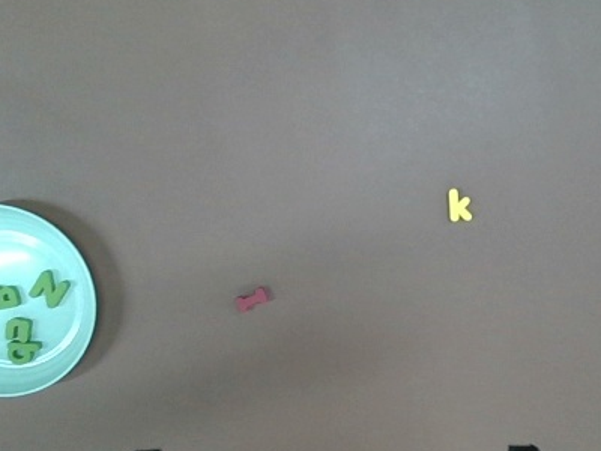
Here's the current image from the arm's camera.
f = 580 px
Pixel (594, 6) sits 55.4 cm from the camera.
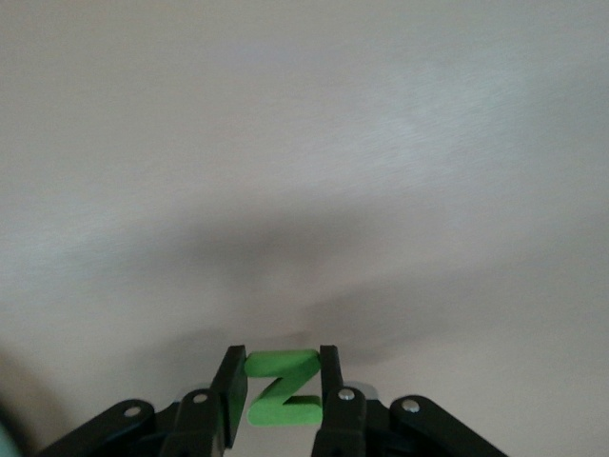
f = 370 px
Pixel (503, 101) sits 17.5 cm from the camera.
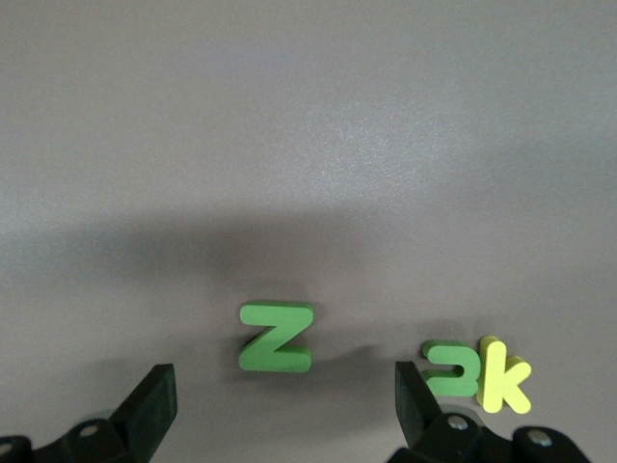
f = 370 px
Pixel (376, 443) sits 17.4 cm from the camera.
